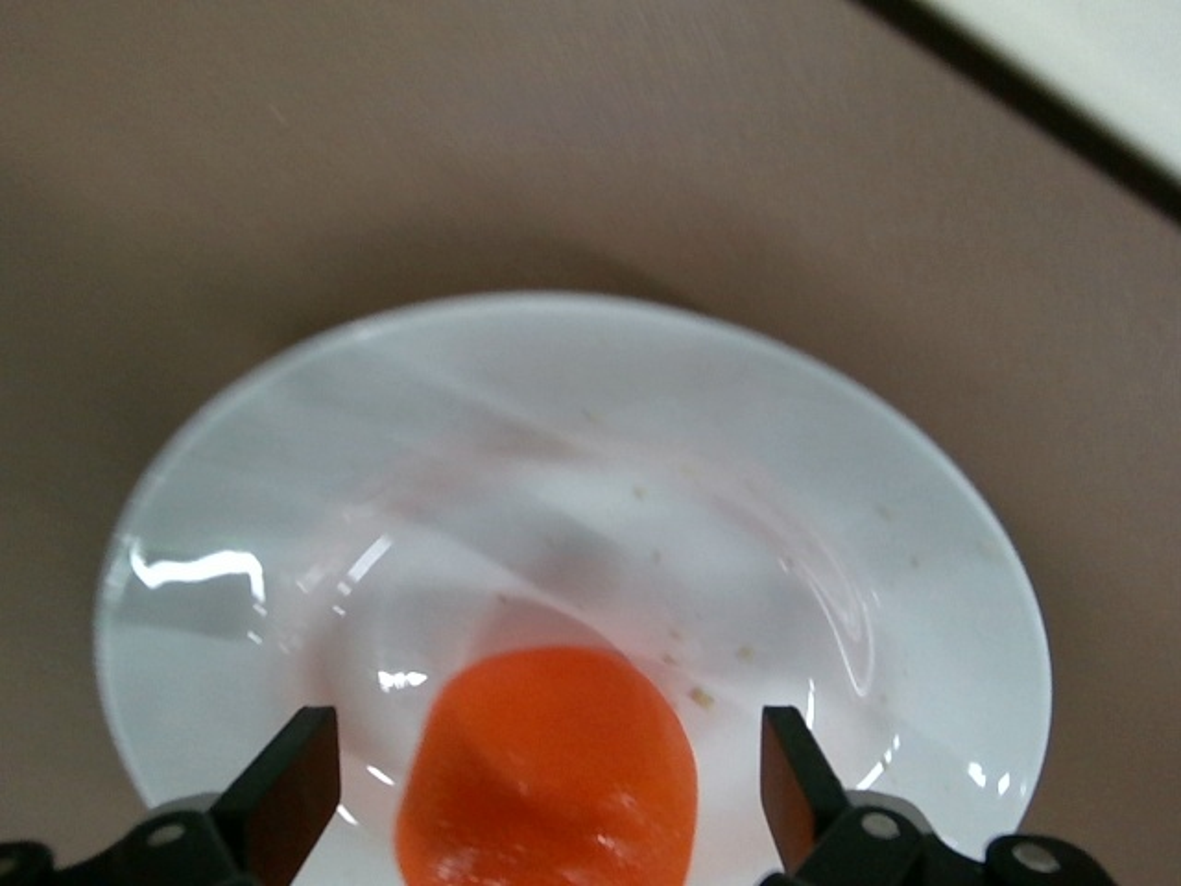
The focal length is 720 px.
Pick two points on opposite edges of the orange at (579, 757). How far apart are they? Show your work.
Real span ≈ 6.9 cm
Opposite edges: (414, 757), (692, 757)
Span in pixels = 692 − 414 = 278 px
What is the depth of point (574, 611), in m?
0.190
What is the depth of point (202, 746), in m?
0.196
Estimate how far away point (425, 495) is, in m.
0.175
